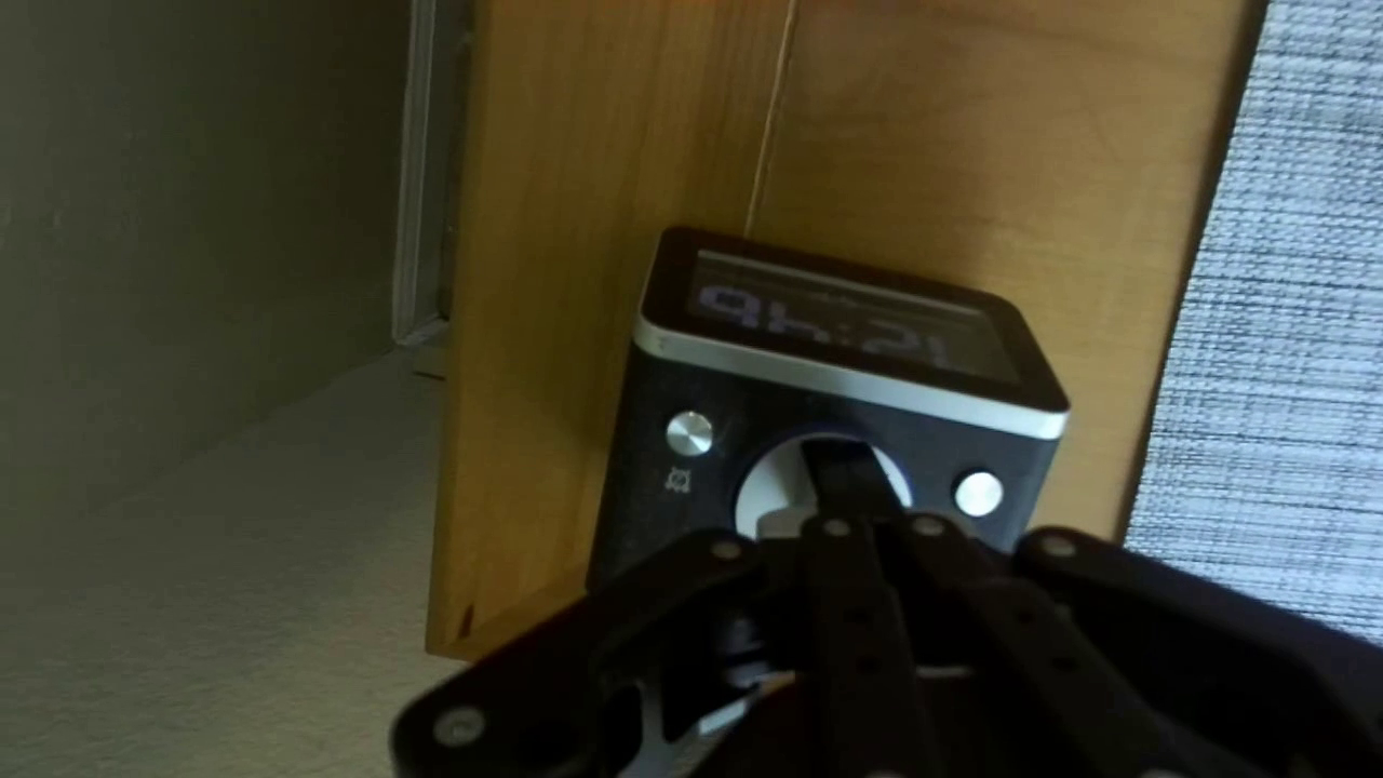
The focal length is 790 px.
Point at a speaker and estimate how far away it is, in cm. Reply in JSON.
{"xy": [828, 396], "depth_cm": 16.8}
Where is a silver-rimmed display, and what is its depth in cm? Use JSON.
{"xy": [854, 323], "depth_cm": 18.7}
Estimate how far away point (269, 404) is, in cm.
60.1
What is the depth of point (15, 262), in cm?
37.0
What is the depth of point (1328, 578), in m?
0.249
